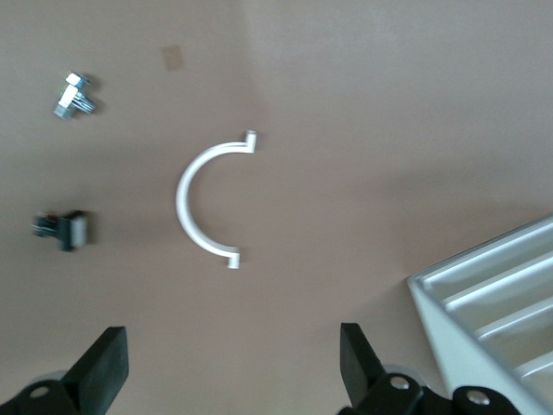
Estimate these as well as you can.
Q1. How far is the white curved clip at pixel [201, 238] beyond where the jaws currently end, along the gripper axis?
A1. Roughly 34.5 cm ahead of the tips.

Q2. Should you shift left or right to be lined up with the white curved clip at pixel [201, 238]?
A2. Confirmed: left.

